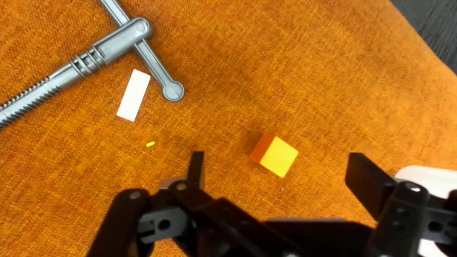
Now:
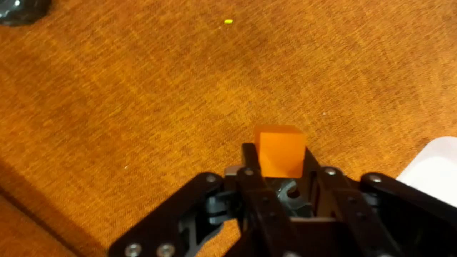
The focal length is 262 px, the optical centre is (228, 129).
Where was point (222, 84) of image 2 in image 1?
hidden
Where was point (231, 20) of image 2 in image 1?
[153, 142]
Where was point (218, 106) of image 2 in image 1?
hidden
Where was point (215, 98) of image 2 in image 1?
hidden
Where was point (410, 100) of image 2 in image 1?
[360, 142]
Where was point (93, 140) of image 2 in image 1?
out of view
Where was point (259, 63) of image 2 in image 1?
hidden
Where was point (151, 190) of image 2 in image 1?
out of view
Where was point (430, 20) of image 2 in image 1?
[347, 65]
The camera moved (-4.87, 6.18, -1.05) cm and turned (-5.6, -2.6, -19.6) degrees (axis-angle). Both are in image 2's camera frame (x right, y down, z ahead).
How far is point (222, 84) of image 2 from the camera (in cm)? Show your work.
In image 1: hidden, so can't triangulate
Estimated depth ≈ 23.0 cm
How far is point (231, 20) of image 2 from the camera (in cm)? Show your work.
In image 1: (153, 142)
Lens distortion: small
With the camera's turn undone = (153, 142) rotated by (5.6, 2.6, 19.6) degrees = (169, 93)
Disparity in y = 93 − 20 = 73 px
Pixels from centre = 93 − 129 = -36 px
Depth = (focal length × move down − pixels from centre × move ahead) / disparity = (262 × 6.18 − (-36) × (-1.05)) / 73 = (1619.16 − 37.8) / 73 = 1581.36 / 73 = 21.7 cm
